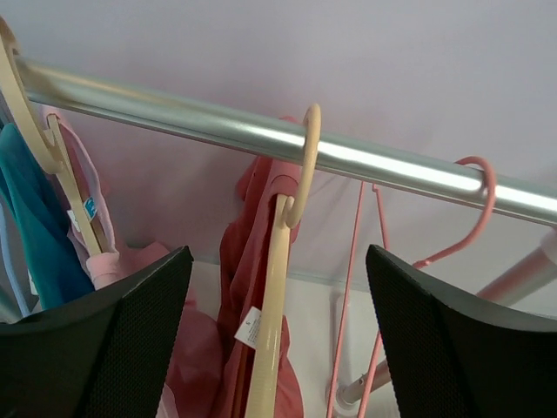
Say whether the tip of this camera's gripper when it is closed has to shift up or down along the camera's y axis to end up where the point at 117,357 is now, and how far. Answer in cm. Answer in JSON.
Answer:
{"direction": "down", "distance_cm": 1.8}

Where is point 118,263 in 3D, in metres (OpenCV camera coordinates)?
(-0.105, 0.033, 0.218)

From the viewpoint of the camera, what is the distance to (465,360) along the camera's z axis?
0.07 m

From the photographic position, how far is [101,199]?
0.900ft

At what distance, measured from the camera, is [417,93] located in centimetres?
38.4

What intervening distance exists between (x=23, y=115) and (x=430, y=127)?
40.5cm

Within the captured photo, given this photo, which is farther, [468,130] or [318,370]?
[318,370]

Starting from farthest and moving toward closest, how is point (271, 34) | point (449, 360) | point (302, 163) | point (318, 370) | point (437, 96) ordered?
1. point (318, 370)
2. point (437, 96)
3. point (271, 34)
4. point (302, 163)
5. point (449, 360)

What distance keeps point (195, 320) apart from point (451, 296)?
566 mm

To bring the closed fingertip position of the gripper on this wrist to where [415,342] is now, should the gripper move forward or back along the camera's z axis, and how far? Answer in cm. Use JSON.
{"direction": "back", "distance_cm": 5.5}

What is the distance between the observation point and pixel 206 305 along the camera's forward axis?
627 mm

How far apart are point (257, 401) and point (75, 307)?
12.9 centimetres

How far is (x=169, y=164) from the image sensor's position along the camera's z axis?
50.1 cm

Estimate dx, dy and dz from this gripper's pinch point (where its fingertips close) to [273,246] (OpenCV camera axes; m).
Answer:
(-0.003, 0.004, 0.067)

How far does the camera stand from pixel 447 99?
386mm

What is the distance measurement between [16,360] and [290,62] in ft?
1.22

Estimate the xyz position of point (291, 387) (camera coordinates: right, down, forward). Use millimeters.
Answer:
(17, 286, 550)

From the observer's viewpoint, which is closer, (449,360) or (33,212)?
(449,360)

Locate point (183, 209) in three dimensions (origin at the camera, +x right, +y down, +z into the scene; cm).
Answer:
(-16.7, -0.4, 57.8)

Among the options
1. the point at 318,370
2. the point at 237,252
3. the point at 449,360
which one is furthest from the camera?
the point at 318,370

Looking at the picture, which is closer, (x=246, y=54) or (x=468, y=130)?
(x=246, y=54)

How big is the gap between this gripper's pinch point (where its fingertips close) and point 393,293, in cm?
5.5

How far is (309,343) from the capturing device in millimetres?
618

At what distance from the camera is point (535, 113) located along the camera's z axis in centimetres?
39.0

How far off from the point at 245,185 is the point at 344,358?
35.9 cm

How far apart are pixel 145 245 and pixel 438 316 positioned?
670 mm

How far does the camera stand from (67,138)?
0.30m
